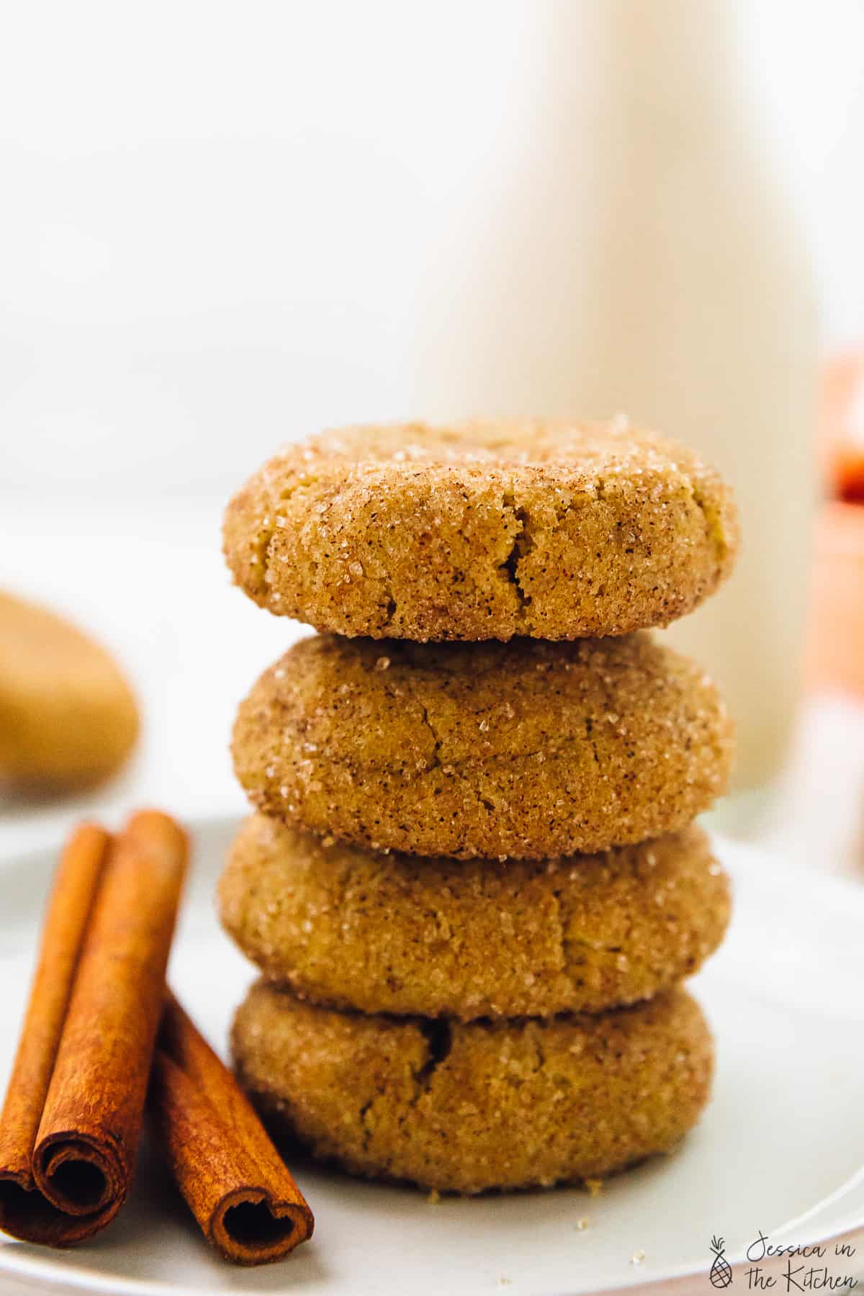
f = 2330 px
The estimated depth of the bottom cookie near (477,1088) from the camera is 0.277m.
Looking through the camera, the stack of cookies is about 0.267m away.
From where the picture was taken, the cinnamon stick near (223,1150) is about 0.264m away.
The depth of point (571,604) is 0.258m.
Point (251,739) sits 0.284m from the camera.
The snickerdoodle cookie near (484,531) appears at a camera distance of 0.256m.
The real-world distance between the snickerdoodle cookie near (484,531) and the stack of cookies near (479,798) is approximately 0.032m.
The distance from the camera to point (300,543) comes out to 0.263m.
